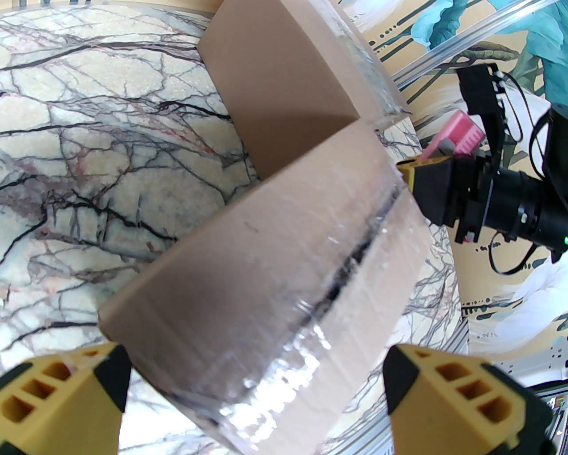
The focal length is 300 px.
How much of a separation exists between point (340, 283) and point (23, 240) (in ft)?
0.870

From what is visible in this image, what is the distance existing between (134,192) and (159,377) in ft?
0.711

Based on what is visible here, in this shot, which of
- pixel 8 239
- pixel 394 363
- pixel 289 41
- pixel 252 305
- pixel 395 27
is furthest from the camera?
pixel 395 27

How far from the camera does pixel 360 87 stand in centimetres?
24.7

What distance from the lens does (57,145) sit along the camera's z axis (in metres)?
0.242

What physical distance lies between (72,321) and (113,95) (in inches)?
9.62

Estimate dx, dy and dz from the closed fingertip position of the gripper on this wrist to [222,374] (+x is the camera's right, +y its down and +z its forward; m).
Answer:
(-0.010, 0.020, 0.019)

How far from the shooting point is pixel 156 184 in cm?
29.3

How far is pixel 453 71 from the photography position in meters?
0.604

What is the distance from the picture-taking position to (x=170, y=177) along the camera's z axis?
303mm

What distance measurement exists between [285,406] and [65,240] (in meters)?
0.230

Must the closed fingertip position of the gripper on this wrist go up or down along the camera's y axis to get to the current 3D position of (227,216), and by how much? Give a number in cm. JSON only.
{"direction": "up", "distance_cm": 4.6}

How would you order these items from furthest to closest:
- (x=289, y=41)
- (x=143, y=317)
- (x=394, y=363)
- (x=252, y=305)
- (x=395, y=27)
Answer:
(x=395, y=27), (x=289, y=41), (x=252, y=305), (x=143, y=317), (x=394, y=363)

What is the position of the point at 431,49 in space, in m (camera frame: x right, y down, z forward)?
(0.490, -0.475, 0.609)

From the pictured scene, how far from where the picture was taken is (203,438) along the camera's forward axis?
0.237m

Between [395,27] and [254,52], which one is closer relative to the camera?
[254,52]

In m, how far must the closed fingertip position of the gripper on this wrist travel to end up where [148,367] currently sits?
0.040

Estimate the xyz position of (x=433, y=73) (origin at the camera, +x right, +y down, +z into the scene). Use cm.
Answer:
(51.2, -41.8, 66.0)

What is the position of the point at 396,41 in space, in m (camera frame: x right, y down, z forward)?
(0.353, -0.448, 0.586)

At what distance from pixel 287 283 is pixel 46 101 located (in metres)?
0.311

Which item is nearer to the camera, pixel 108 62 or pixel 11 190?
pixel 11 190

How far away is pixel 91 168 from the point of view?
258 mm

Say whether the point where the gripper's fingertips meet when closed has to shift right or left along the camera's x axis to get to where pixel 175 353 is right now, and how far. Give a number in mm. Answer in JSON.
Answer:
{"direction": "left", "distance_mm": 28}

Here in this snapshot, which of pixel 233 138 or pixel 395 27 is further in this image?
pixel 395 27

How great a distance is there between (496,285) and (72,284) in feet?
2.916

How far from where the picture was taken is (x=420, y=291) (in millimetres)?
508

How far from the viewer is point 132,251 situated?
0.262 metres
